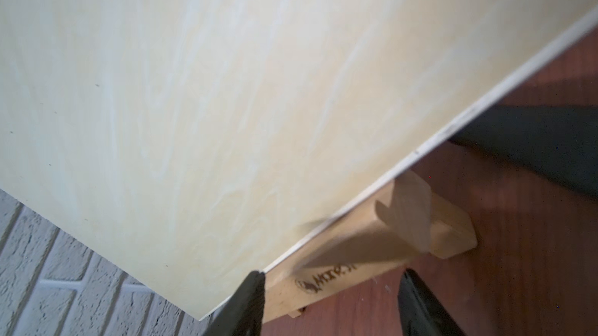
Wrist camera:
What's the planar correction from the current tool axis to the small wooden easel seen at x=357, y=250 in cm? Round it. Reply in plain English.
About 1 cm right and 2 cm up.
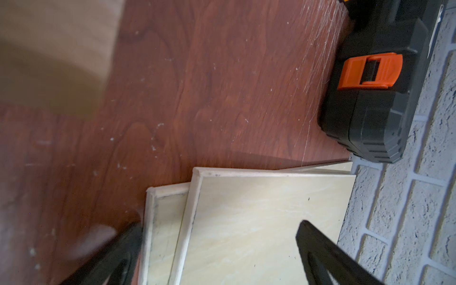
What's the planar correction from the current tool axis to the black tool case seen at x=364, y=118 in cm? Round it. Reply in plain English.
About 18 cm right and 2 cm up.
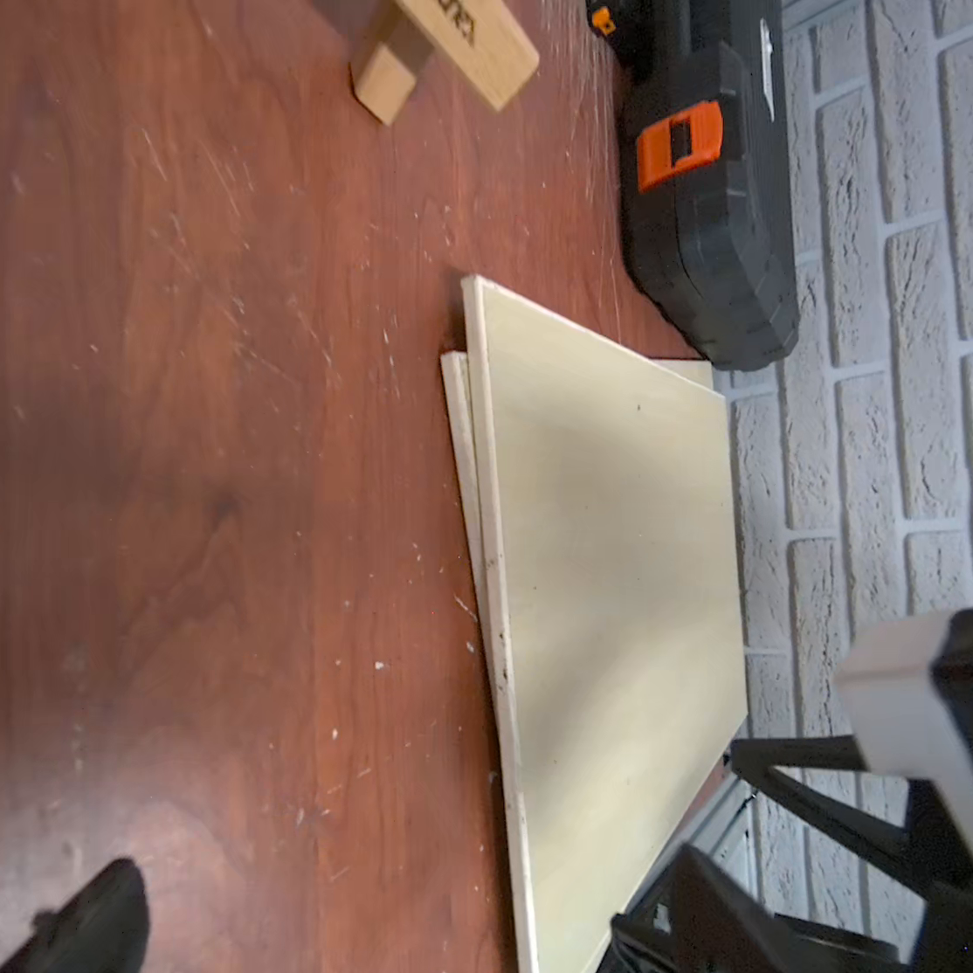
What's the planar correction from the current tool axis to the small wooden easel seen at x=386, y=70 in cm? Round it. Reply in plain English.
About 1 cm left and 13 cm up.
